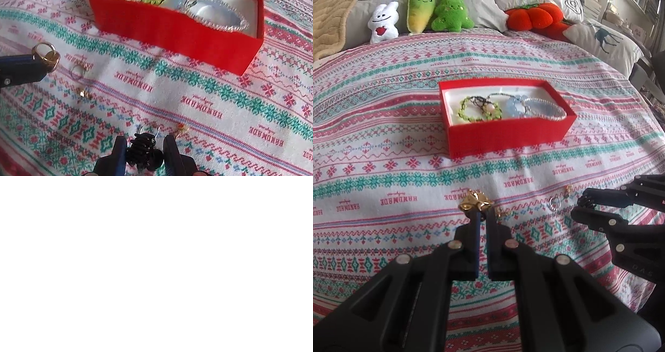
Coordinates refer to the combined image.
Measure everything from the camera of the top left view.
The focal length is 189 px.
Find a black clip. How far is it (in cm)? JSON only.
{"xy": [143, 150], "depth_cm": 10.8}
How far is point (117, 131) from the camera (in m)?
0.162
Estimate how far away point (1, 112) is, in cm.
16.6
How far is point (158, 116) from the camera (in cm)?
17.0
